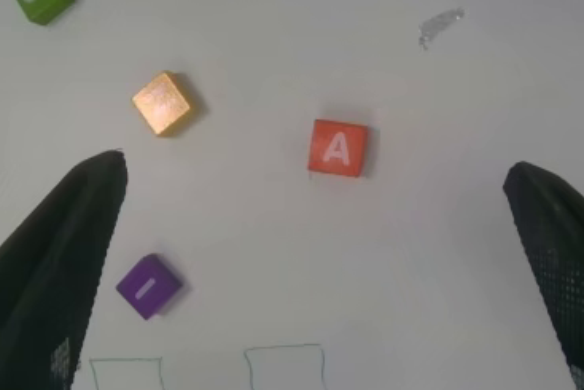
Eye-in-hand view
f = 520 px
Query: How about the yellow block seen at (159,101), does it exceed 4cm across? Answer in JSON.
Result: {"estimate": false}
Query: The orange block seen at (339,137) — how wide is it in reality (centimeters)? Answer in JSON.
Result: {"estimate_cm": 3.0}
